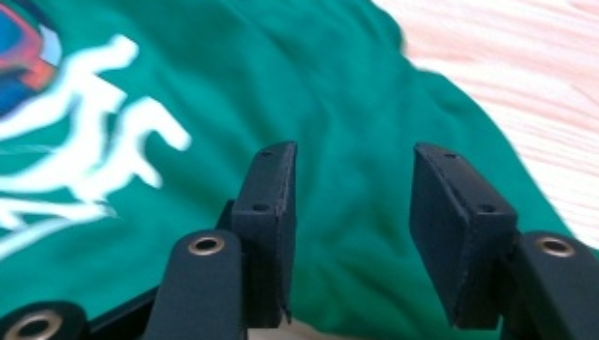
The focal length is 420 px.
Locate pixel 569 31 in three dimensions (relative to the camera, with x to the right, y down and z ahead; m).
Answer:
(0.129, -0.066, 0.190)

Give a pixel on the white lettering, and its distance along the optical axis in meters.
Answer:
(74,169), 0.155 meters

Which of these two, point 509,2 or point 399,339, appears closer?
point 399,339

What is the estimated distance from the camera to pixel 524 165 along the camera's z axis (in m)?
0.151

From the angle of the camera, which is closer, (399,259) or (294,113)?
(399,259)

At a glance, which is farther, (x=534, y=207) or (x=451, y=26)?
(x=451, y=26)

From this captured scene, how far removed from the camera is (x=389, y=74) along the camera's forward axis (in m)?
0.176

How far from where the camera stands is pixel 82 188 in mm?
148

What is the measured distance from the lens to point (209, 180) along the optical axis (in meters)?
0.148

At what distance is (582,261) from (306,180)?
0.093 metres

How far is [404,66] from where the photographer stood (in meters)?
0.179

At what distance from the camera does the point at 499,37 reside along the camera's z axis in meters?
0.190

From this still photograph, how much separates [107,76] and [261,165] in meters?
0.120

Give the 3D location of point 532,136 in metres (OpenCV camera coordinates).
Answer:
(0.091, -0.013, 0.159)

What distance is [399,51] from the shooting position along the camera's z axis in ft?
0.609

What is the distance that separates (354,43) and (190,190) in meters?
0.097

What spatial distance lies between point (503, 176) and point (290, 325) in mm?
88

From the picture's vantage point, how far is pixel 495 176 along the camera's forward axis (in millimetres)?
144
